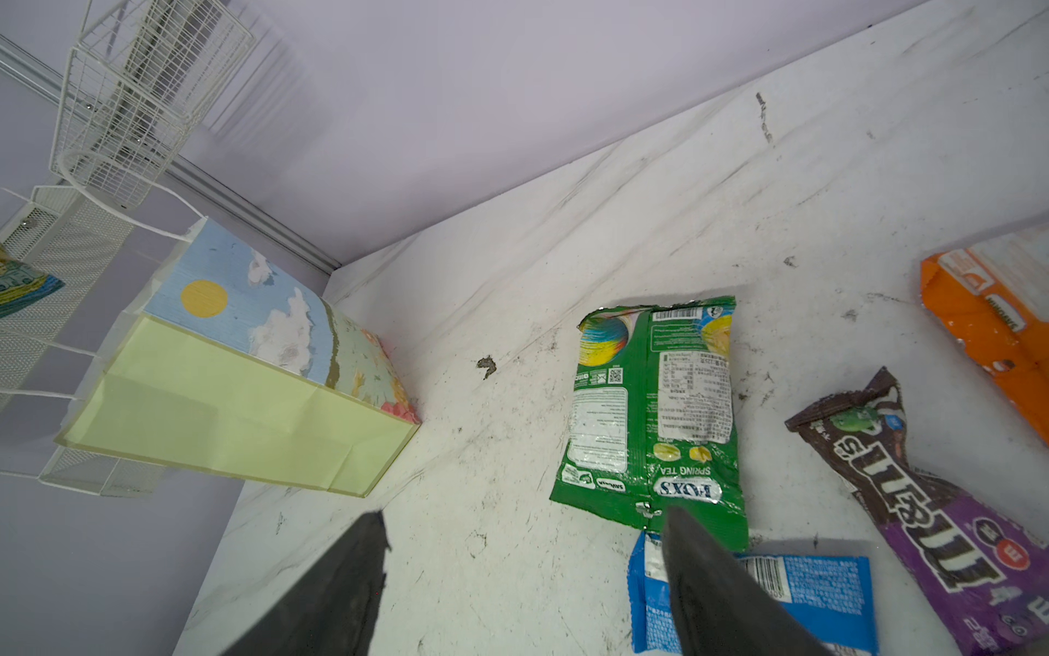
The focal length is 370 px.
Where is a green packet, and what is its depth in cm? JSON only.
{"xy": [650, 454], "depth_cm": 26.1}
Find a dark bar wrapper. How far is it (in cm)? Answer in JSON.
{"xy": [945, 529], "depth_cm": 17.1}
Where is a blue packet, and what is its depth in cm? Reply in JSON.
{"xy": [821, 589], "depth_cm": 19.2}
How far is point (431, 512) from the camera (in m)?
0.384
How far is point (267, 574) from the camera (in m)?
0.497
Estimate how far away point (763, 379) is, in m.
0.266
